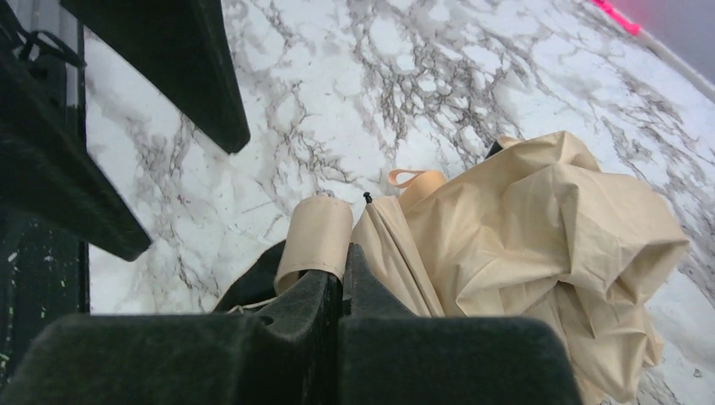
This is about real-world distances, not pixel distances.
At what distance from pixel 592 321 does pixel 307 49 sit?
402mm

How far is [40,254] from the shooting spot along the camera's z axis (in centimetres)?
28.6

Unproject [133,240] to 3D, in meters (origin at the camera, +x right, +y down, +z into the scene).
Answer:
(-0.060, 0.010, 0.096)

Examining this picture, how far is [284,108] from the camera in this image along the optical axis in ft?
1.278

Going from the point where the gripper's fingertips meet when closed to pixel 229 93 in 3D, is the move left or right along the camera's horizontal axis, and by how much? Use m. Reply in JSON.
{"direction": "left", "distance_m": 0.036}

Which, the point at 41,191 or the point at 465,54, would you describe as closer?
the point at 41,191

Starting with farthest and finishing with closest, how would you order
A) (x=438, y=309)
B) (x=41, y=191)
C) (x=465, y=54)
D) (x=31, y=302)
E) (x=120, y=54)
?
(x=465, y=54)
(x=31, y=302)
(x=438, y=309)
(x=120, y=54)
(x=41, y=191)

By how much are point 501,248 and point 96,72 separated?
0.449 metres

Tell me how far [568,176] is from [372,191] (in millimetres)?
194

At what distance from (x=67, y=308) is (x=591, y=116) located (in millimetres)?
541

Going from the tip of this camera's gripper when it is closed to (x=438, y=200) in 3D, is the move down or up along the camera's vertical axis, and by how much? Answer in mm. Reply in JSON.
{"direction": "up", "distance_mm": 21}

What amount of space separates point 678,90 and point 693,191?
0.169 m

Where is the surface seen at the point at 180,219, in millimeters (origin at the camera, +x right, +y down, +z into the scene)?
(-153, 13, 312)

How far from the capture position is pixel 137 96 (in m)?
0.382

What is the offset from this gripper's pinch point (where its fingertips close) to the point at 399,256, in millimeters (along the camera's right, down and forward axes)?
(24, 6, 26)

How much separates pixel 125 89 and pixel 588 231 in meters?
0.438

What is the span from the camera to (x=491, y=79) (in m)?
0.441

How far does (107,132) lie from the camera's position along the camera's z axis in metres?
0.355

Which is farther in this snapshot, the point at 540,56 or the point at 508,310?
the point at 540,56

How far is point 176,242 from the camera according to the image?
301mm

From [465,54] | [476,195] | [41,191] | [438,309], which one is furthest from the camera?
[465,54]

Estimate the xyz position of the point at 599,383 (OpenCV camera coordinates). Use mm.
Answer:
(127, 95, 192)

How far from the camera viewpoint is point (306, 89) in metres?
0.406

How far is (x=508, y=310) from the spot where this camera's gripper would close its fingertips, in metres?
0.085

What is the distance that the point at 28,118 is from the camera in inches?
2.71

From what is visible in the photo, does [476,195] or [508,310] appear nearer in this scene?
[508,310]

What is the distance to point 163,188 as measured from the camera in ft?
1.072
